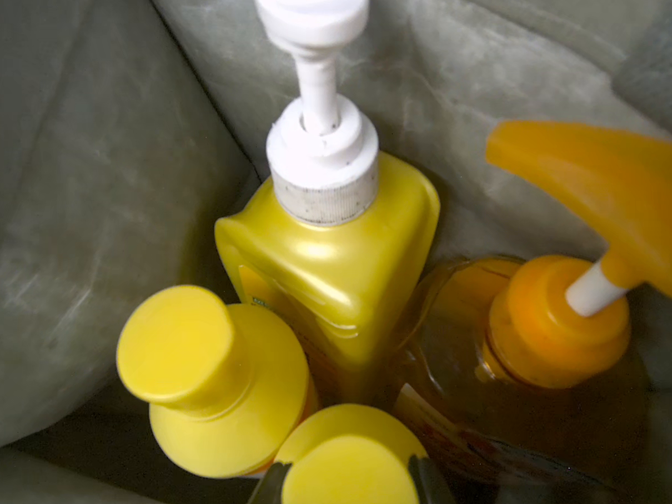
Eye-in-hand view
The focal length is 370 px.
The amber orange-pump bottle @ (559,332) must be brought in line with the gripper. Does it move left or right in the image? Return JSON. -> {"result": "left"}
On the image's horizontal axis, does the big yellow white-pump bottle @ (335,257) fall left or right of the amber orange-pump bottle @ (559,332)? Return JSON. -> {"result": "left"}
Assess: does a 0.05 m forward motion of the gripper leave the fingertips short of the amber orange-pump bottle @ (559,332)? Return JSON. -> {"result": false}
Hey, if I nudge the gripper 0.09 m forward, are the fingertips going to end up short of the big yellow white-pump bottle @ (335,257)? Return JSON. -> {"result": false}
